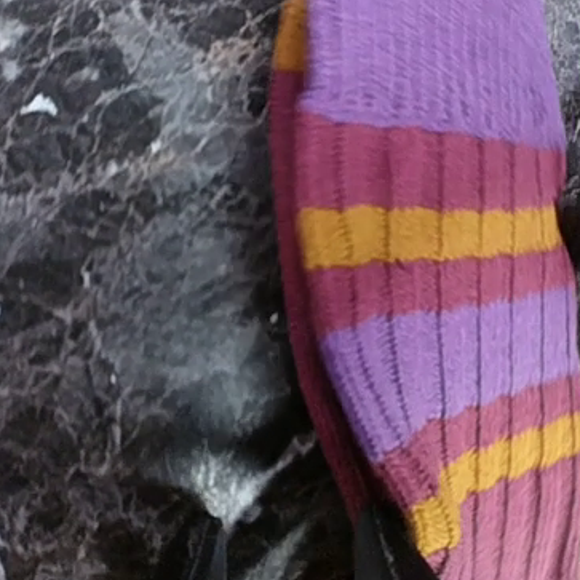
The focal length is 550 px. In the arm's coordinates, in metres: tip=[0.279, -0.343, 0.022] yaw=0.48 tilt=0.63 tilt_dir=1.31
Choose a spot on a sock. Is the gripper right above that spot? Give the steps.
Sock: at (427, 136)
Spot straight below the gripper: (264, 505)
Offset right in the picture ≈ 0.027 m
Offset up in the picture ≈ 0.072 m
Picture right, in the arm's axes = (cos(yaw), sin(yaw)) = (cos(0.48), sin(0.48)) = (0.887, 0.462)
Picture up, in the arm's axes = (-sin(yaw), cos(yaw)) = (-0.462, 0.887)
Move = offset right × picture right + offset up × picture up = 0.027 × (0.887, 0.462) + 0.072 × (-0.462, 0.887) = (-0.009, 0.076) m
New position = tip + move = (0.279, -0.343) + (-0.009, 0.076) = (0.270, -0.267) m
Length of the move = √((-0.009)² + 0.076²) = 0.077 m
Lined up (within 0.02 m)? 0.077 ≥ 0.02, so no
